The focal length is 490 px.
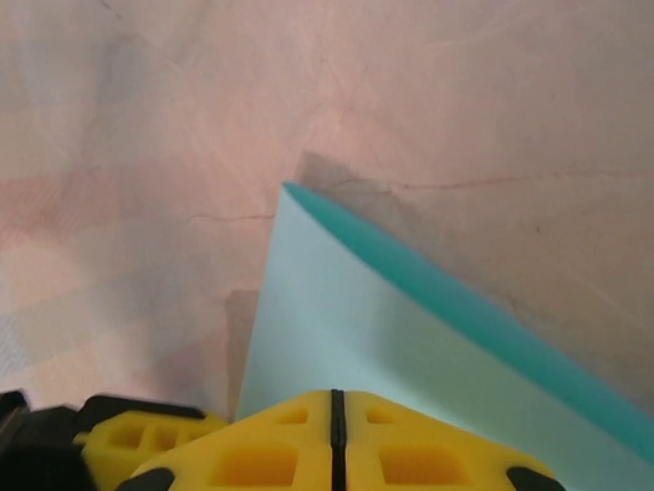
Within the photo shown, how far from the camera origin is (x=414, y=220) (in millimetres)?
96

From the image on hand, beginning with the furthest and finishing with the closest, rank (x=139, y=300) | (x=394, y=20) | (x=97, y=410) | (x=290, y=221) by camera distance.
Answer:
(x=139, y=300)
(x=97, y=410)
(x=290, y=221)
(x=394, y=20)

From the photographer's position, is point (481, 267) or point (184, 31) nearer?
point (481, 267)

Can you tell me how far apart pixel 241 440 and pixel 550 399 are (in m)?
0.05

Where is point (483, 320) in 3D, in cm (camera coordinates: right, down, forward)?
(3.0, 1.4, 9.2)

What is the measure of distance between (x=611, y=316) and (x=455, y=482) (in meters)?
0.04

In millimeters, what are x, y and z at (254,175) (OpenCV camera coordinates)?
(-19, -18, 125)

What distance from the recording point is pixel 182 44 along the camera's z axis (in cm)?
12.9

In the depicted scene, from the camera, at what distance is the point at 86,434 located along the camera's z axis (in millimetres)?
150

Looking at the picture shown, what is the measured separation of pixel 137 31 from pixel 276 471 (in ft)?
0.42

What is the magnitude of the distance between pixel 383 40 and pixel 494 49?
0.070ft

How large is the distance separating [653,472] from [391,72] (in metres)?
0.08

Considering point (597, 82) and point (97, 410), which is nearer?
point (597, 82)

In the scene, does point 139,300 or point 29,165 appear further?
point 29,165

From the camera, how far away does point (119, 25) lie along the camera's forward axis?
147 millimetres

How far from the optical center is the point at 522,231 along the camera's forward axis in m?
0.08

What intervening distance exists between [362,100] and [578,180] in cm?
4.3

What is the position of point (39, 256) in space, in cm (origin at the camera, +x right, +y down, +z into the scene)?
(-16.0, 0.6, 27.1)

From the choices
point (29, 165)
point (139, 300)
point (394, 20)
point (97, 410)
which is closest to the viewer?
point (394, 20)

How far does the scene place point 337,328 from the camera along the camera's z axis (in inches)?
4.67

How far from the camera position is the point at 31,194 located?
9.80 inches

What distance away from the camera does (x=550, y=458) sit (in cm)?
9.0

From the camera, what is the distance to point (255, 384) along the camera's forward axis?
150 millimetres
